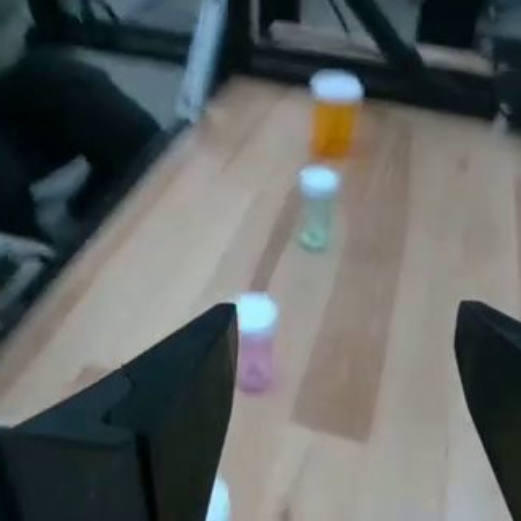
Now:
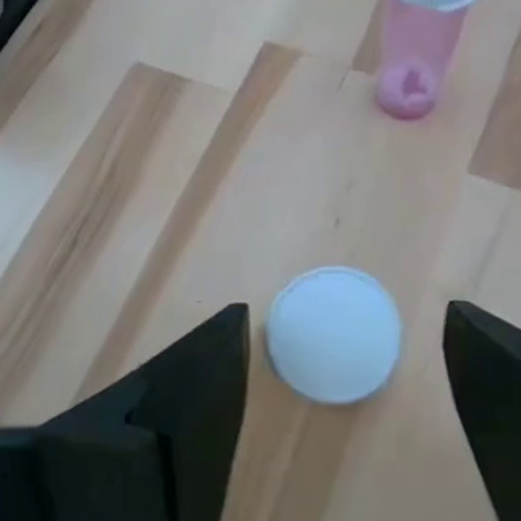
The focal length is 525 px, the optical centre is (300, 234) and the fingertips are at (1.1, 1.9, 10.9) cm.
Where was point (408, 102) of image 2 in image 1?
[253, 381]
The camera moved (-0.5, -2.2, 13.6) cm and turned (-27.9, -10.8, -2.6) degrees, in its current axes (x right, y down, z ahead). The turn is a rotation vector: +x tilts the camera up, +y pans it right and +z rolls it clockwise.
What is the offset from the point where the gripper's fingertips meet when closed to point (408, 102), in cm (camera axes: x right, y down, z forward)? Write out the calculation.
Same point in image 1: (253, 381)
Lens distortion: small
With the camera's turn undone = (253, 381) rotated by (27.9, 10.8, 2.6) degrees = (354, 119)
Disparity in x = 354 - 408 = -54 px
Pixels from centre = 354 - 300 = 54 px
Depth = (focal length · move right - pixels from centre · move ahead) / disparity = (525 · (-0.5) - 54 · 13.6) / (-54) = (-262.5 - 734.4) / (-54) = -996.9 / (-54) = 18.5 cm
Right of the camera = (x - centre x) · depth / focal length = (408 - 300) · 18.5 / 525 = 3.8 cm
Down from the camera = (y - centre y) · depth / focal length = (102 - 234) · 18.5 / 525 = -4.7 cm
From the fingertips = (right, down, depth) - fingertips = (3.8, -4.7, 18.5) - (1.1, 1.9, 10.9) = (2.7, -6.6, 7.6) cm
Would the fingertips close on that exact spot? no
